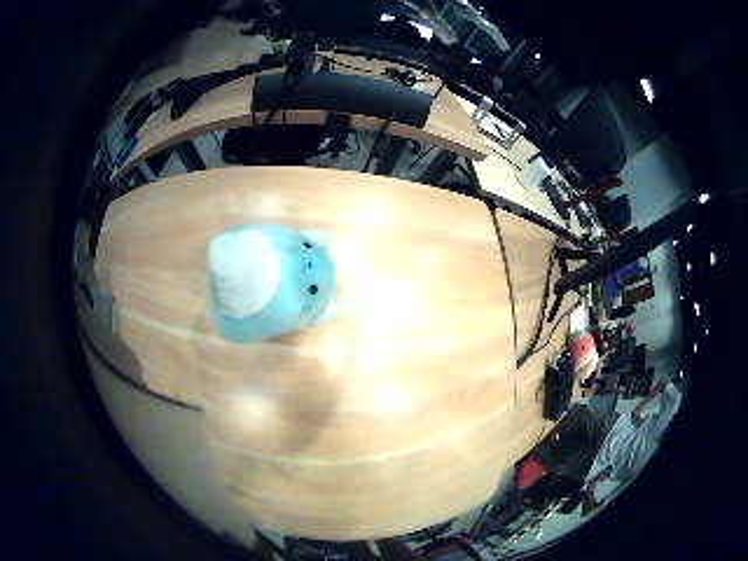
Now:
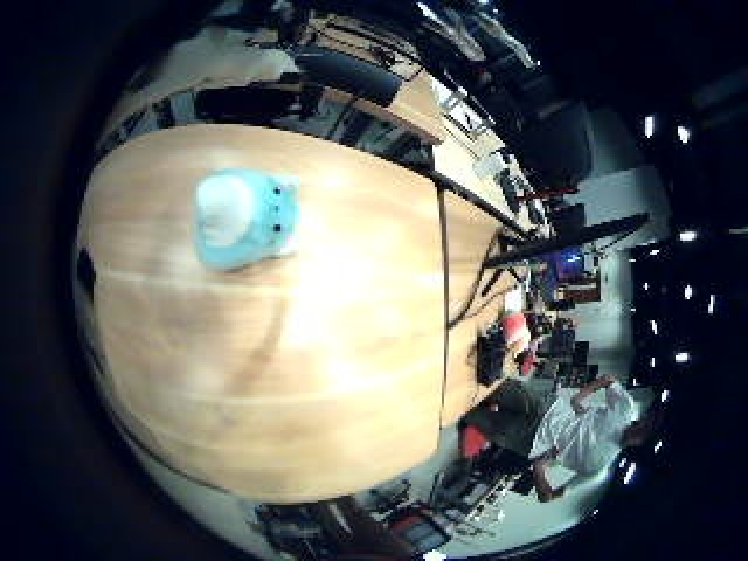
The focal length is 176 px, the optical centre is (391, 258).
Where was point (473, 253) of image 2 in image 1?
[535, 275]
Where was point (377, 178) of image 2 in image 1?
[425, 209]
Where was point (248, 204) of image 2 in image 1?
[275, 266]
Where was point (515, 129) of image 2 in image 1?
[541, 131]
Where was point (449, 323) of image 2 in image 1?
[518, 361]
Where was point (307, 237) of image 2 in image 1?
[354, 288]
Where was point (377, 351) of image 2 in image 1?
[442, 411]
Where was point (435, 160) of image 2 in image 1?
[479, 177]
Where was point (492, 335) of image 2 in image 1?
[561, 365]
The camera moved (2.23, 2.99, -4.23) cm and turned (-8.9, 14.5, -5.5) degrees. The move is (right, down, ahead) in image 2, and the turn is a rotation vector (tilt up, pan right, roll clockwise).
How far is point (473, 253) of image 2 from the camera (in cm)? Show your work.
Same point in image 1: (535, 275)
Lens distortion: too large to triangulate
Depth ≈ 55.2 cm
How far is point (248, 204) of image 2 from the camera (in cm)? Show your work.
Same point in image 1: (275, 266)
Lens distortion: too large to triangulate
Depth ≈ 13.2 cm
